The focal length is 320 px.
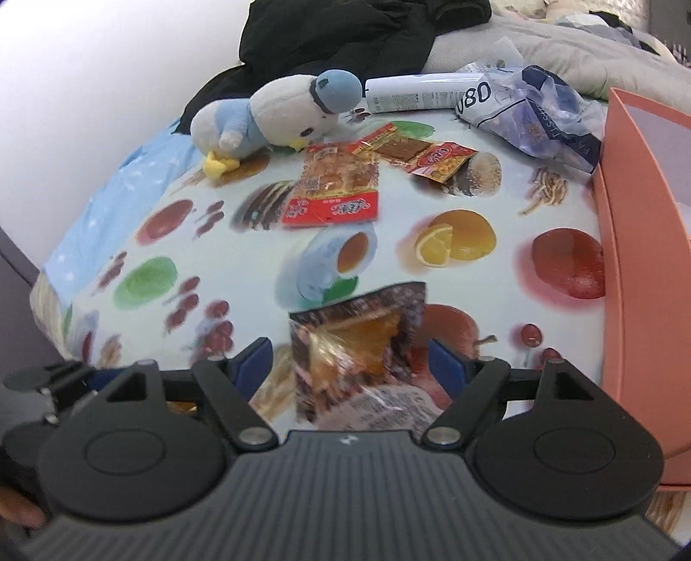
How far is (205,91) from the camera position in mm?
635

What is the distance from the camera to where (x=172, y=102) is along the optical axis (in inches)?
44.97

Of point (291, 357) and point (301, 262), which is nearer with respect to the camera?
point (291, 357)

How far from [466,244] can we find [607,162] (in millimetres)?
181

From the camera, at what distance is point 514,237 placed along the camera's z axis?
25.9 cm

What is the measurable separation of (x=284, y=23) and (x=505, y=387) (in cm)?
68.9

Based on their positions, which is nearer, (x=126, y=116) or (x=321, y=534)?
(x=321, y=534)

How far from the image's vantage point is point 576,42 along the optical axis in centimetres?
43.2

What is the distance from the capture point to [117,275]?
13.60 inches

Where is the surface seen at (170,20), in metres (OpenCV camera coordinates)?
(-0.818, -1.124, 0.951)

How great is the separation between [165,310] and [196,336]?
0.060m

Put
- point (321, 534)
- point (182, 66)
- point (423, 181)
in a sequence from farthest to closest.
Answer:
1. point (182, 66)
2. point (423, 181)
3. point (321, 534)

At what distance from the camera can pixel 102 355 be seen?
0.259 metres

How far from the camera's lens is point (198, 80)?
123.0cm

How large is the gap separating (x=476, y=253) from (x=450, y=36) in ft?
1.634

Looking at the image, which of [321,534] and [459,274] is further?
[459,274]

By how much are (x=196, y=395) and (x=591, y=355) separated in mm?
235

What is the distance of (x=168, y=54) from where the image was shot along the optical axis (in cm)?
102.6

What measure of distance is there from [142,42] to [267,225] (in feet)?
4.308

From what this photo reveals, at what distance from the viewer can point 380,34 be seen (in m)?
0.502

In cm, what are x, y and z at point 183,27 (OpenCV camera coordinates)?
(-78.3, -112.9, 103.5)

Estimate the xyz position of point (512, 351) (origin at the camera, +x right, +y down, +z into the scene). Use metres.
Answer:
(0.111, 0.058, 0.194)

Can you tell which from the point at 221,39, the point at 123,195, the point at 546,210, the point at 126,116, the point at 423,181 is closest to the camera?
the point at 546,210
